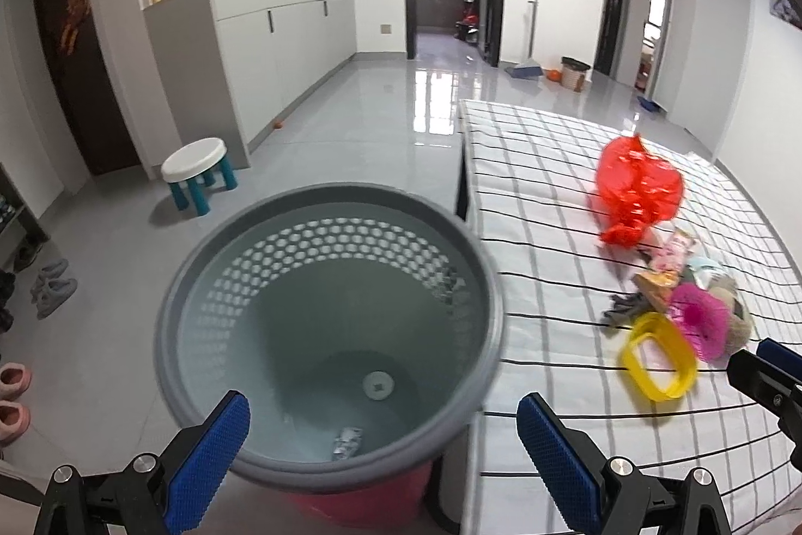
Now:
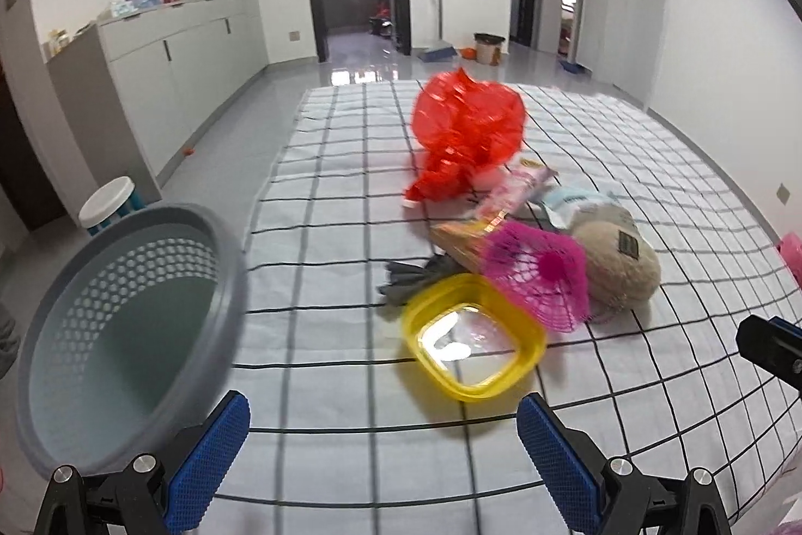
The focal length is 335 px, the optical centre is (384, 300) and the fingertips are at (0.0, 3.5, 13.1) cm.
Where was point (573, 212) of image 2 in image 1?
[709, 278]
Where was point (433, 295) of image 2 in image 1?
[638, 324]
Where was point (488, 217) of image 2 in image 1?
[665, 272]
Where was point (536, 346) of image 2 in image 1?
[690, 369]
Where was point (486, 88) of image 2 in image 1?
[657, 161]
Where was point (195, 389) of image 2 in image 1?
[490, 379]
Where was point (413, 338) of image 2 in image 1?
[625, 353]
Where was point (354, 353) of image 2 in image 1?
[591, 359]
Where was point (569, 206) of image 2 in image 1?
[704, 272]
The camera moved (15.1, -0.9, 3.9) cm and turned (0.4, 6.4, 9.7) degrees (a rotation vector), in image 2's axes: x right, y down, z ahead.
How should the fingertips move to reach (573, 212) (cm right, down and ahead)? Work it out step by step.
Same point in image 1: (709, 278)
Lens distortion: too large to triangulate
Depth by eye ≈ 20.5 cm
Right of the camera ≈ 13.5 cm
Down from the camera ≈ -6.3 cm
Offset = (right, down, depth) - fingertips = (13.5, -6.3, 20.5) - (0.0, 3.5, 13.1) = (13.5, -9.8, 7.4) cm
Between the fingers? no
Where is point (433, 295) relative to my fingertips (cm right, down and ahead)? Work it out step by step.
Same point in image 1: (638, 324)
Lens distortion: too large to triangulate
Depth by eye ≈ 19.4 cm
Right of the camera = (x - centre x) × depth / focal length = (433 - 384) × 19.4 / 335 = 2.8 cm
Down from the camera = (y - centre y) × depth / focal length = (295 - 300) × 19.4 / 335 = -0.3 cm
Offset = (right, down, depth) - fingertips = (2.8, -0.3, 19.4) - (0.0, 3.5, 13.1) = (2.8, -3.8, 6.3) cm
Between the fingers? no
